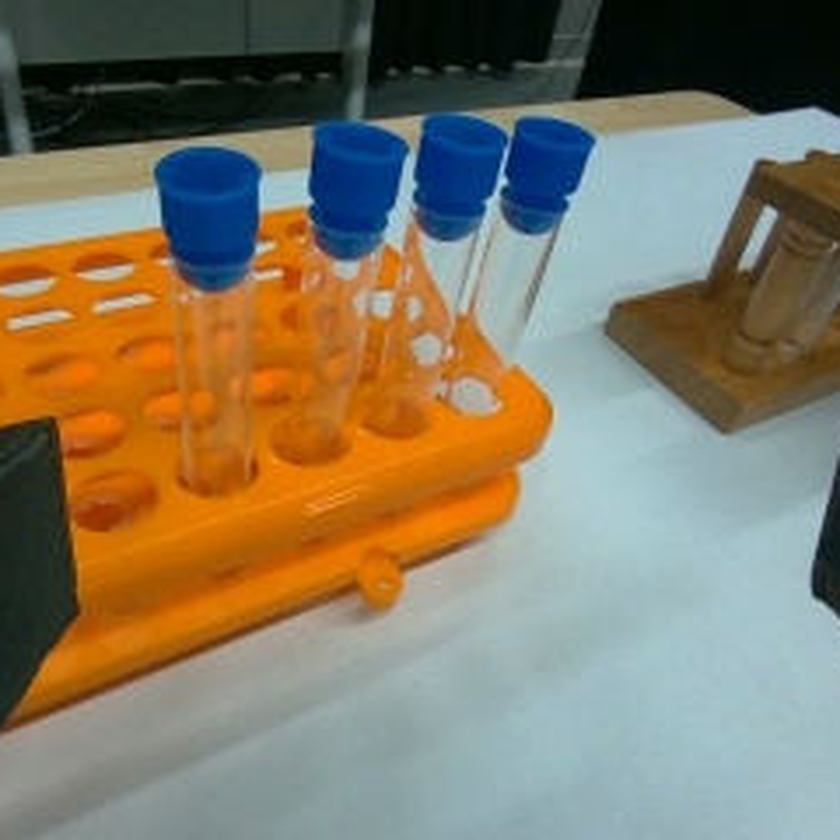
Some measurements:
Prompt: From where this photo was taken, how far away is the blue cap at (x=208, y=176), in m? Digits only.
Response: 0.122

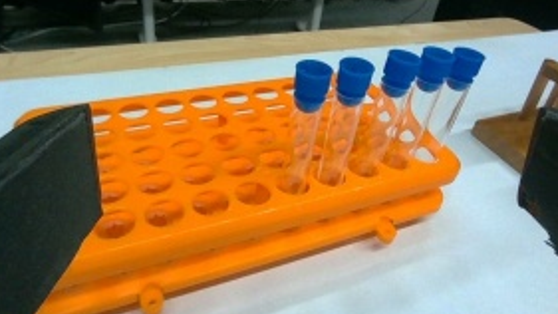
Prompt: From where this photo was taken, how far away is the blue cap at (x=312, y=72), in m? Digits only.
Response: 0.194

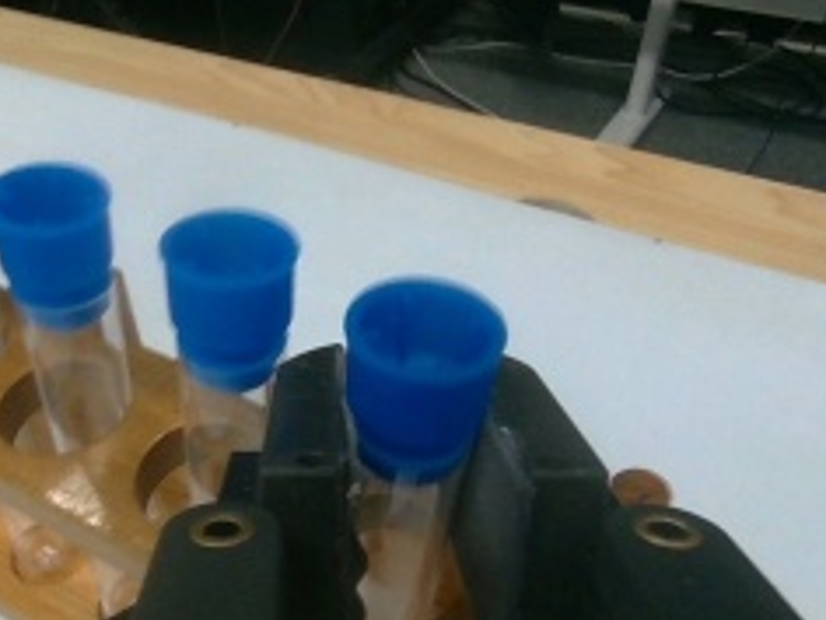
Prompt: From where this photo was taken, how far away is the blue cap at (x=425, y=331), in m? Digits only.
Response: 0.074

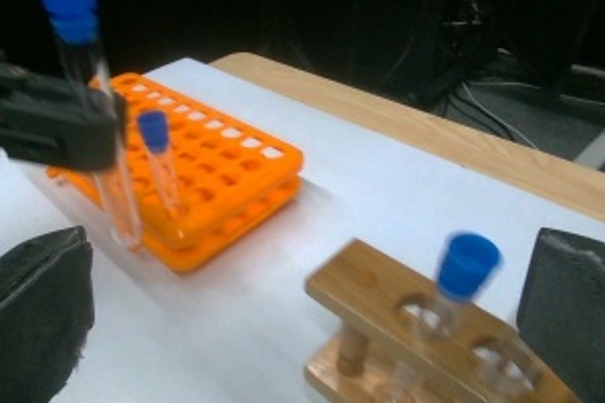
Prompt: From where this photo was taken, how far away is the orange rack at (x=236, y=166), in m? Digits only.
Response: 0.315

